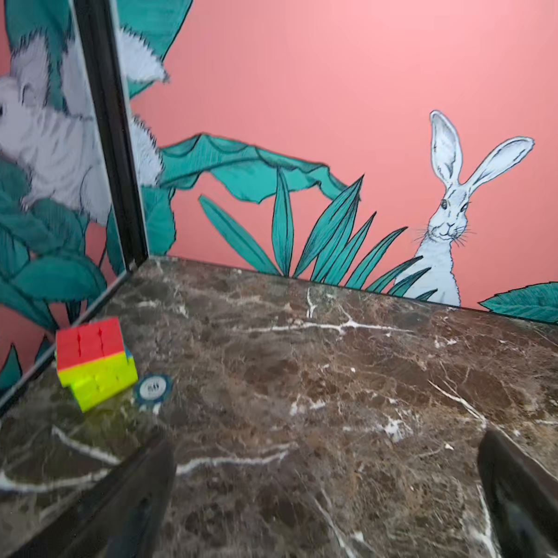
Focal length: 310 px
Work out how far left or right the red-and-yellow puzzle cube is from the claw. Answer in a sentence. The side-to-side move that centers the gripper on the red-and-yellow puzzle cube is 220 millimetres to the left.
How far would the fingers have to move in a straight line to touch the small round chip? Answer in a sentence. Right now, the small round chip is 325 millimetres from the gripper tips.
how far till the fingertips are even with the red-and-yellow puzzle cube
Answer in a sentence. Projected onto the approach axis, the distance from the fingertips to the red-and-yellow puzzle cube comes to 170 millimetres.
